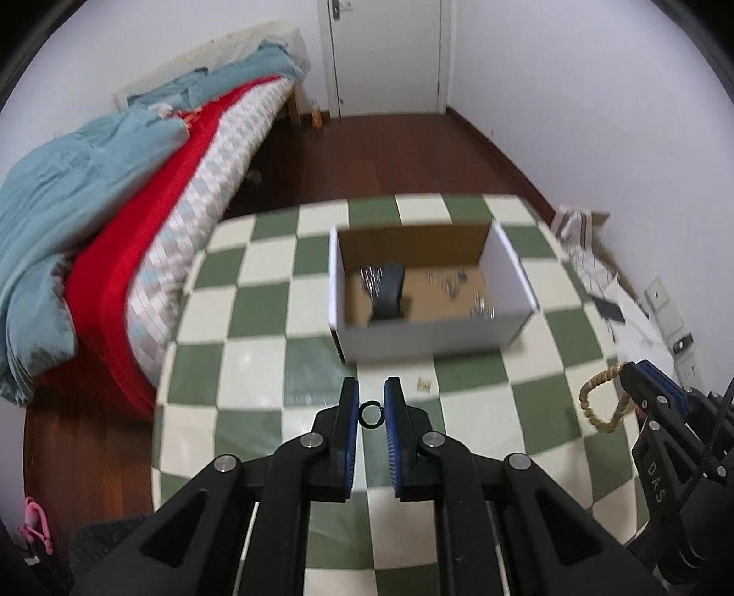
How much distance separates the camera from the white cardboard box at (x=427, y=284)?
32.8 cm
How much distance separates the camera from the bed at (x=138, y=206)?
41.4 cm
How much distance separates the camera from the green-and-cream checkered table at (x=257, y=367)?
27.9 cm
